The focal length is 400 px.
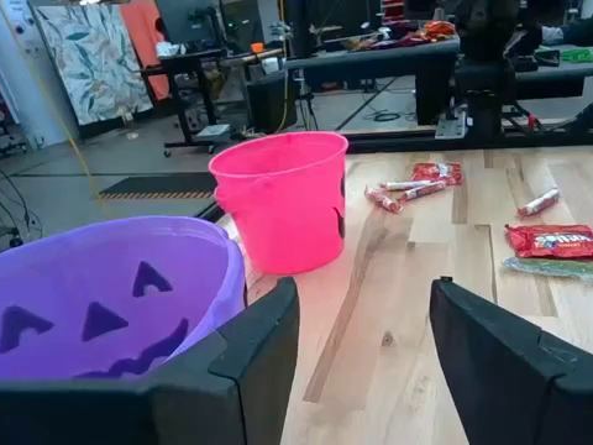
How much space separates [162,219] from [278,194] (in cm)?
13.2

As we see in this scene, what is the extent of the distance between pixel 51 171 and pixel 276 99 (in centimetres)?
265.4

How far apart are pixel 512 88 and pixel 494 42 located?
80 mm

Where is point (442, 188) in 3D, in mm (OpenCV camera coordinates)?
(205, -47, 544)

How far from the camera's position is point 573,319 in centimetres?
28.8

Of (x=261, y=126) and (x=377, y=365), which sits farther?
(x=261, y=126)

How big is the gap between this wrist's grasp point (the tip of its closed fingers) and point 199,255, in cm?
15.5

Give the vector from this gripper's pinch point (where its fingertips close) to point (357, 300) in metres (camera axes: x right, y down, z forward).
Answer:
(0.037, 0.051, 0.252)

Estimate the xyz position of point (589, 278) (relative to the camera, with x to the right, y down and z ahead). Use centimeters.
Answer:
(25.5, 4.9, 32.5)

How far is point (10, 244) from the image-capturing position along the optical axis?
2.87 meters

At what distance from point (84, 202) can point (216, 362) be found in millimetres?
3921

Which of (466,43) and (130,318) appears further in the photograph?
(466,43)

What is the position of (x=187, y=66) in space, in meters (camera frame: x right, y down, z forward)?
(-1.107, -1.598, 4.197)

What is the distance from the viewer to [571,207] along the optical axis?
1.437ft

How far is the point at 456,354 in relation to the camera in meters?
0.09

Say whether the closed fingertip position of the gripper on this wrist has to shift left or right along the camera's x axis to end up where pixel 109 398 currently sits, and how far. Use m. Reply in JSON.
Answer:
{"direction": "left", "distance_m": 0.036}

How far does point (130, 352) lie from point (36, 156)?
243.61 inches

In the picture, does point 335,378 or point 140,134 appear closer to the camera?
point 335,378

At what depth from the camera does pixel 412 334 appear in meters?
0.31

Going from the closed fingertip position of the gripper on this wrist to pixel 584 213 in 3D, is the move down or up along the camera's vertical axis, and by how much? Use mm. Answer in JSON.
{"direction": "up", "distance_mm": 31}

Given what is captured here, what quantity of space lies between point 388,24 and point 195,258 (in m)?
1.13

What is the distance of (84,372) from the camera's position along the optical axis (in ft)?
0.89

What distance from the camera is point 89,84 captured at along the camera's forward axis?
18.769ft

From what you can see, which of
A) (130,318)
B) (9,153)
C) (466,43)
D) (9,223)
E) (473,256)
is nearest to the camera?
(130,318)

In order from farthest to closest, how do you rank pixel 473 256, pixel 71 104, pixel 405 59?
1. pixel 71 104
2. pixel 405 59
3. pixel 473 256

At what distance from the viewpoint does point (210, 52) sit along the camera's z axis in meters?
4.31

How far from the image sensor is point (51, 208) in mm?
3557
